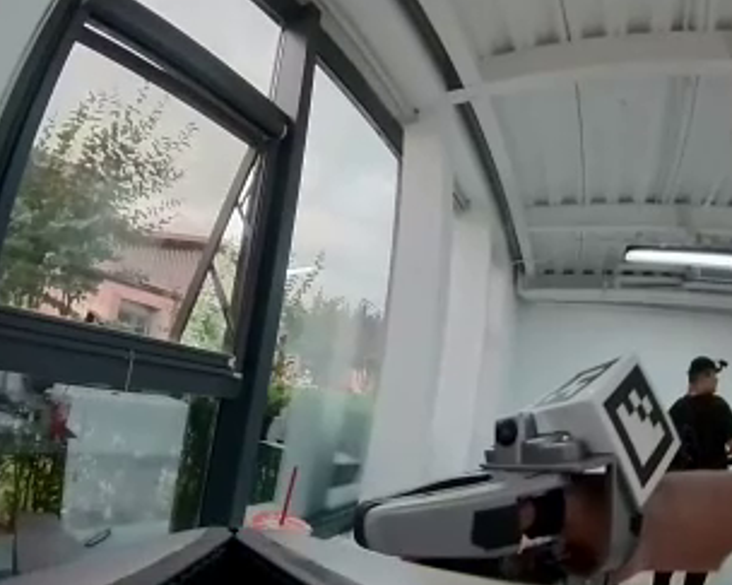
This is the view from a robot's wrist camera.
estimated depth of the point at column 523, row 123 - 247cm.
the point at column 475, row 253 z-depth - 278cm.
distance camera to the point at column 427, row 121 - 201cm.
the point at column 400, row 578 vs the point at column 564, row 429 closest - The point at column 400, row 578.
